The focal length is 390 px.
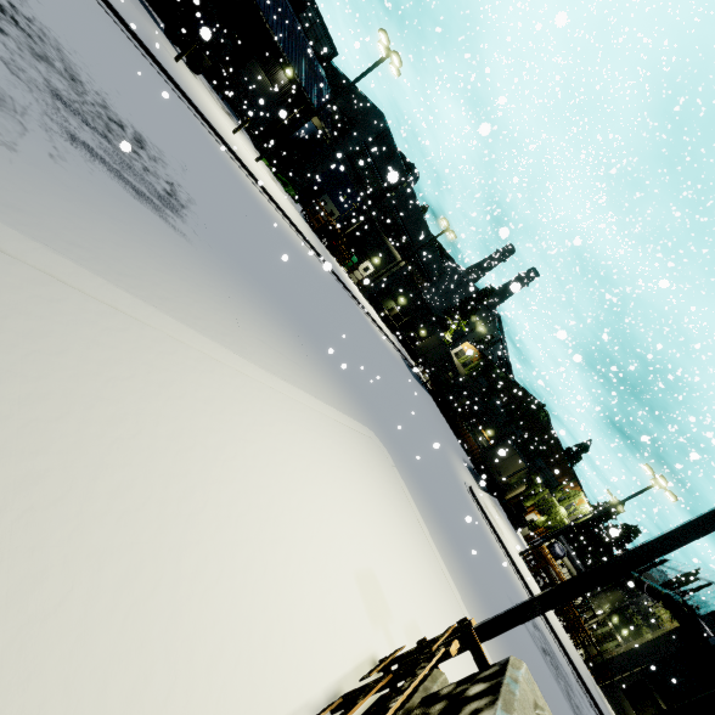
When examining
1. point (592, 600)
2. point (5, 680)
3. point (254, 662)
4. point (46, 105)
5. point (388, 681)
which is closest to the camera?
point (5, 680)

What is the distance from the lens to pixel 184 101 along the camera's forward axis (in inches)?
624

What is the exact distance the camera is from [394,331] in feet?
139

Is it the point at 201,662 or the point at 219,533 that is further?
the point at 219,533

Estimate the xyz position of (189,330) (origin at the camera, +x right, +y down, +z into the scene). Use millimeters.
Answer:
(-2238, -364, 5189)

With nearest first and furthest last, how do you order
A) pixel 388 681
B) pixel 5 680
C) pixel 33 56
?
pixel 5 680, pixel 388 681, pixel 33 56

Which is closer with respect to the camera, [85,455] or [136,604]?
[136,604]

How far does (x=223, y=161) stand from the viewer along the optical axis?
16078 mm

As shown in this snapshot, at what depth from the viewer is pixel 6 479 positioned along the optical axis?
7.74 feet

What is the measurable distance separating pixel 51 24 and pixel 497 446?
33179 millimetres

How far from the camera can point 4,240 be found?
11.0 feet

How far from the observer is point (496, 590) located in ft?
47.2

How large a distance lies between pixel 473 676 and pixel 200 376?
4.10 m

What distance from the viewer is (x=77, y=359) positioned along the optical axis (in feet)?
11.0

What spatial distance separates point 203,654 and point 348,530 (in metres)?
3.33

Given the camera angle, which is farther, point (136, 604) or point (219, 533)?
point (219, 533)

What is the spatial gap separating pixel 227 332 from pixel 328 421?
2712 mm

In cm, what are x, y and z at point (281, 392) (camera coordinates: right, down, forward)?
(-132, 60, 679)

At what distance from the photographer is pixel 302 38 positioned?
106 ft

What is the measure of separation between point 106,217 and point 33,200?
3.89 feet

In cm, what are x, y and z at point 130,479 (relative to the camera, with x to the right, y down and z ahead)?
(-181, 98, 311)

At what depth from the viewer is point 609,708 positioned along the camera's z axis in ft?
69.1

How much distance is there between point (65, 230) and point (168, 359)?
2.01 meters
